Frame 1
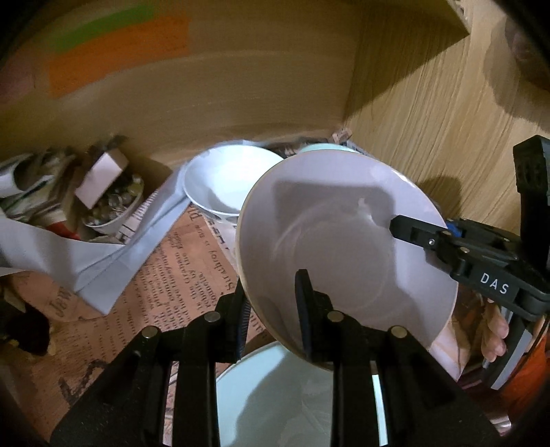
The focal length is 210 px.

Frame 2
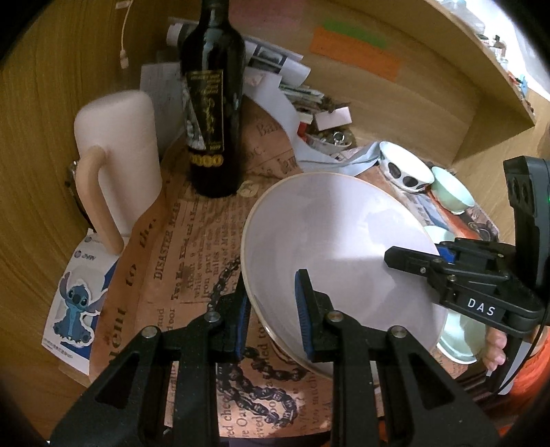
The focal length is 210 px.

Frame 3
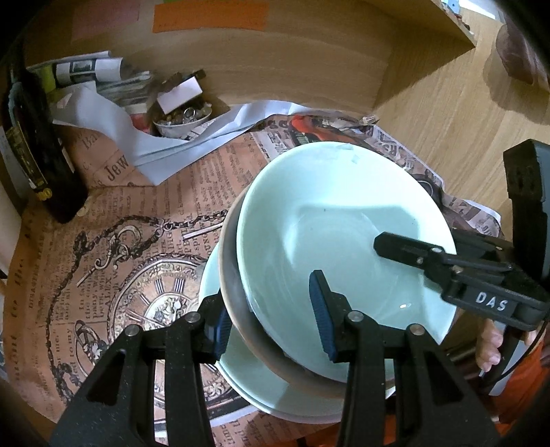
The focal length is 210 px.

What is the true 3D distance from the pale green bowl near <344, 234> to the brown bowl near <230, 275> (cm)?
~10.0 centimeters
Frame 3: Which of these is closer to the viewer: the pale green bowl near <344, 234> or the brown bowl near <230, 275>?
the brown bowl
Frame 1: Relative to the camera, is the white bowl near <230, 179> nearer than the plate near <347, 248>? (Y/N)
N
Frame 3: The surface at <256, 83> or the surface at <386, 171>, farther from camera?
the surface at <256, 83>
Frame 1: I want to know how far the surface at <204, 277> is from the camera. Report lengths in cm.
~21.3 centimeters
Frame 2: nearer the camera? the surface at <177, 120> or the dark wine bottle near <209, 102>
the dark wine bottle near <209, 102>
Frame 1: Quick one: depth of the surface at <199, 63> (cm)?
~21.4 centimeters
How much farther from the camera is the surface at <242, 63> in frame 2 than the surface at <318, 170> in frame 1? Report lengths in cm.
2.4 centimeters
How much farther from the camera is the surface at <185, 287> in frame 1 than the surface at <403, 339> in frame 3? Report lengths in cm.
13.9 centimeters
